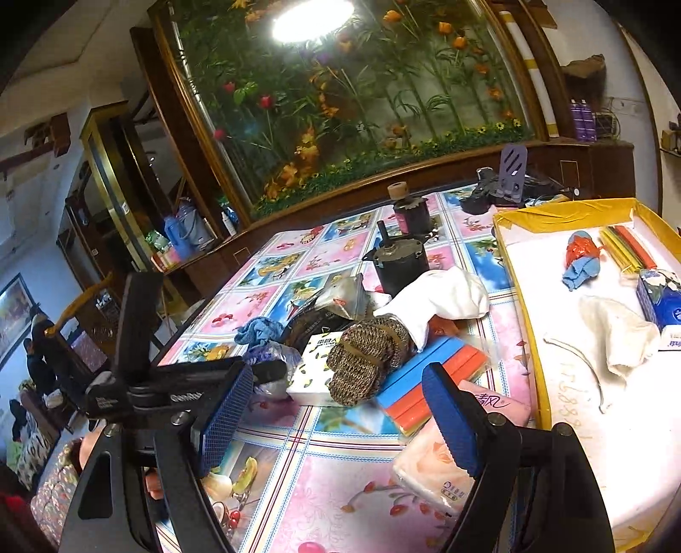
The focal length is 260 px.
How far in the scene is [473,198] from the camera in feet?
1.277

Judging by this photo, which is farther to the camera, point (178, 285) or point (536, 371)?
point (178, 285)

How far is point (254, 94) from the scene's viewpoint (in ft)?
3.638

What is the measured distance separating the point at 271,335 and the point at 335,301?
4.00 inches

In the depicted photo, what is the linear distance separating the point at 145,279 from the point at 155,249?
217.2 centimetres

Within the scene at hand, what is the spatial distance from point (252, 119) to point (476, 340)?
1.581m

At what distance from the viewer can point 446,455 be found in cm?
11.4

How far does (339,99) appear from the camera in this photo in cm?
107.0

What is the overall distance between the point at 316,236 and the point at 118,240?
377.5 cm

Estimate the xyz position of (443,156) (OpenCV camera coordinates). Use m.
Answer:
(0.531, -0.675, 1.081)

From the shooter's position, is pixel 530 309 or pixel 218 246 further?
pixel 218 246

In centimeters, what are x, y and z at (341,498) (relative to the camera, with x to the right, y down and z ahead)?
(0.4, 13.7, 13.5)

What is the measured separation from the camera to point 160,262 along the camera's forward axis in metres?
1.832

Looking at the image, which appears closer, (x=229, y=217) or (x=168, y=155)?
(x=229, y=217)

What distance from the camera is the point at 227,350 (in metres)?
0.356

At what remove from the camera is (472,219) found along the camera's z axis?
39.4cm

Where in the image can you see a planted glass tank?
[341,106]

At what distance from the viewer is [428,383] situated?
106 millimetres
